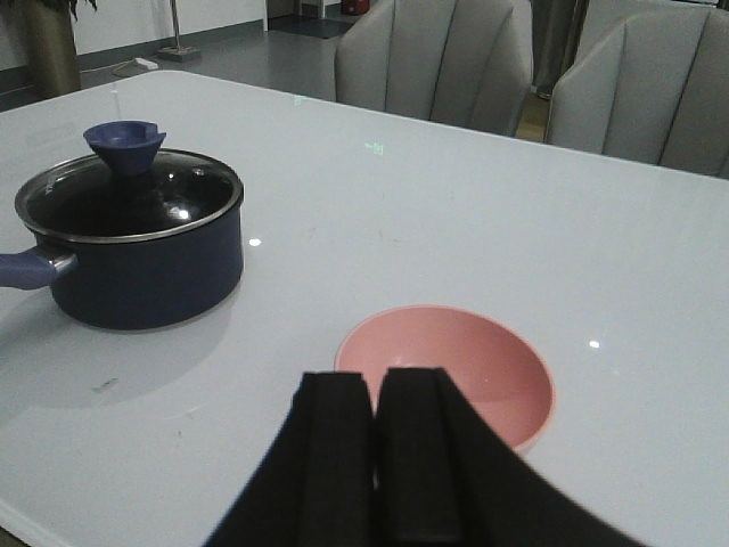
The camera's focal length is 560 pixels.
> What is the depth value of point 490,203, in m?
0.690
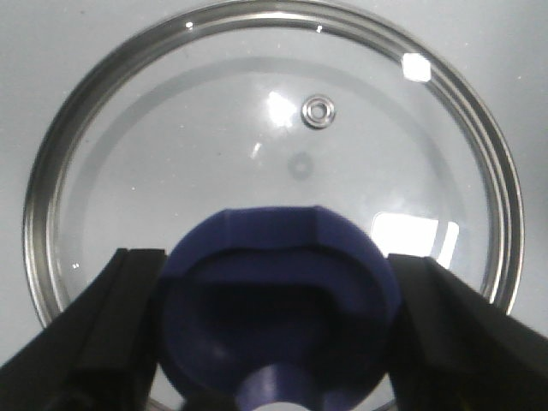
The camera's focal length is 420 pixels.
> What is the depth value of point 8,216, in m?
0.167
